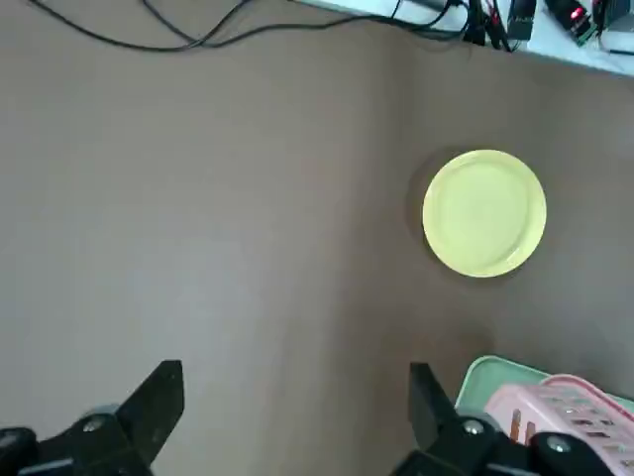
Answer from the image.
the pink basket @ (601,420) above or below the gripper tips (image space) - Below.
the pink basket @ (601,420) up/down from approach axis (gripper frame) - Down 12.5 centimetres.
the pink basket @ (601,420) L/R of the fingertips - Right.
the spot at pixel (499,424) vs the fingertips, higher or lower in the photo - Lower.
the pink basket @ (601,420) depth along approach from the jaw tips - 16.6 centimetres.
